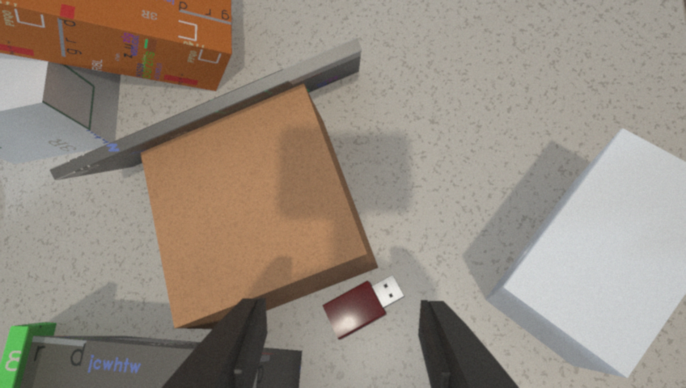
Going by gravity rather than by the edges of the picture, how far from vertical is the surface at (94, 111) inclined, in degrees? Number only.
0
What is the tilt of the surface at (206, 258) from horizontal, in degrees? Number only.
0
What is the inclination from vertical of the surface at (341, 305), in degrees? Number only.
90
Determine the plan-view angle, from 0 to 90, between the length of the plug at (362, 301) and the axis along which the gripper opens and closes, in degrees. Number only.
28
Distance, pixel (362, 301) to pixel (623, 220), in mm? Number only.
117
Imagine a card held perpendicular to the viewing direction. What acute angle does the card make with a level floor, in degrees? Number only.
21
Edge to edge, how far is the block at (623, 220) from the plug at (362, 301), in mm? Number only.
39
